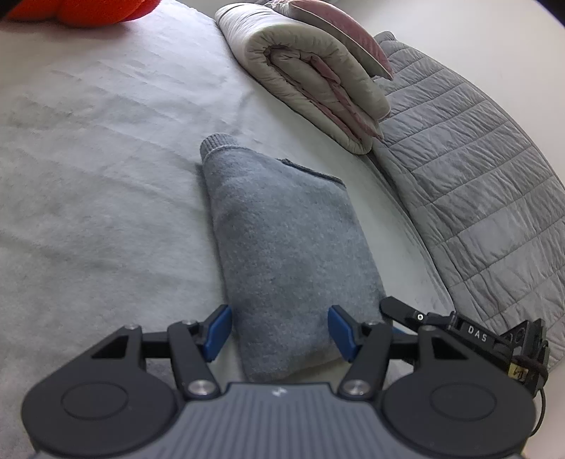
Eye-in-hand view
Is the folded grey sweater at (283,254) nearer the camera than point (63,193) is? Return a boolean.

false

Please tell me the depth of the bed at (88,177) as seen from the camera. Write numbers in words.

thirteen centimetres

closest to cam between point (281,256) and point (56,259)?

point (56,259)

Where along the depth axis is point (310,70), counting from the camera? Write numbers in words.

fifty-seven centimetres

Please report the distance between the lens and point (436,167). Write numbers in words.

seventy-three centimetres

